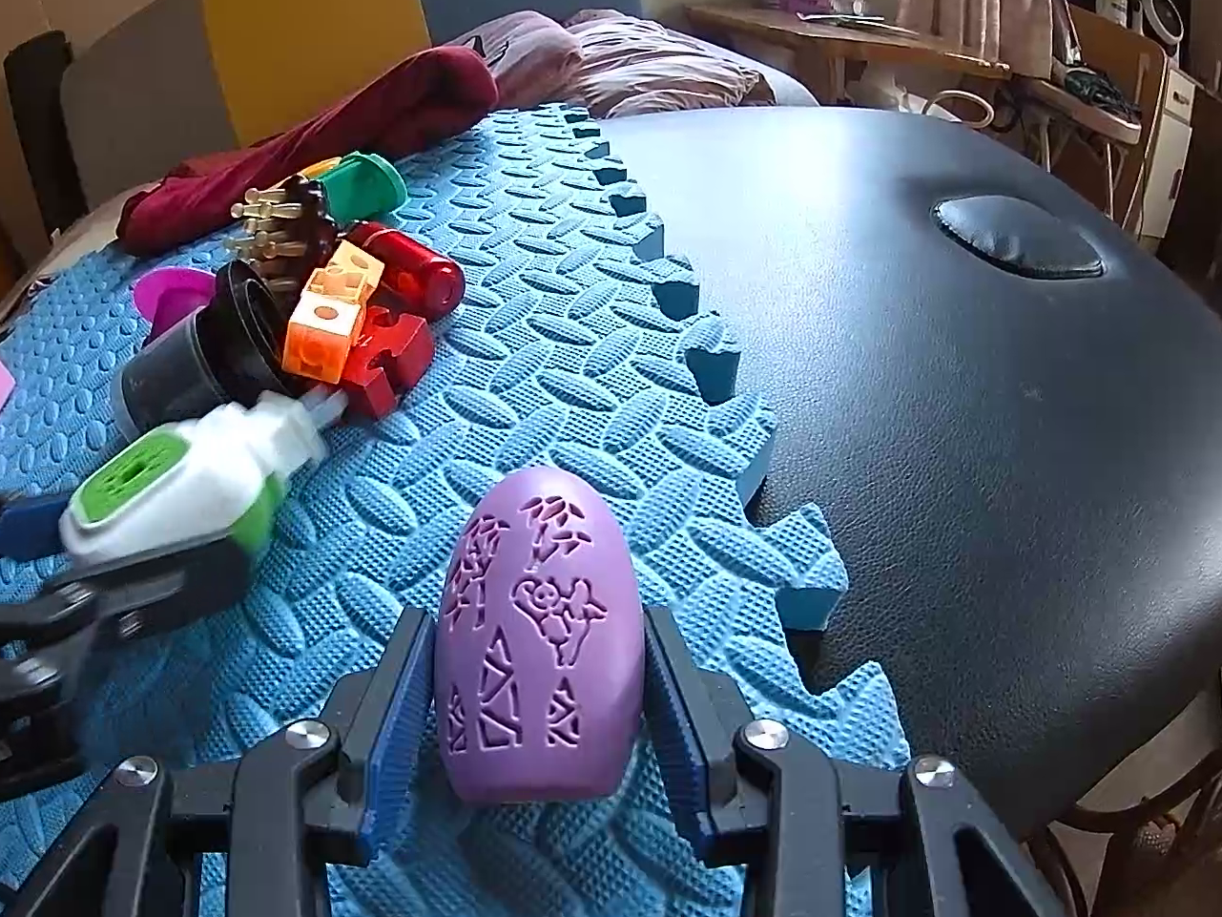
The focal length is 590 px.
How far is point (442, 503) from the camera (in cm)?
16.4
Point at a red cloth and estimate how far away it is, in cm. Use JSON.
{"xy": [427, 99], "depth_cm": 35.0}
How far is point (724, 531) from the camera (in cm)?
14.3
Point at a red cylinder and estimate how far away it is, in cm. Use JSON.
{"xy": [422, 276], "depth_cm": 21.0}
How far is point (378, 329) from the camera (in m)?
0.195
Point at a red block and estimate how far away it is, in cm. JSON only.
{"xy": [390, 358], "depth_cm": 18.7}
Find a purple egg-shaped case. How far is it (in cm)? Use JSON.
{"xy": [538, 637], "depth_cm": 10.0}
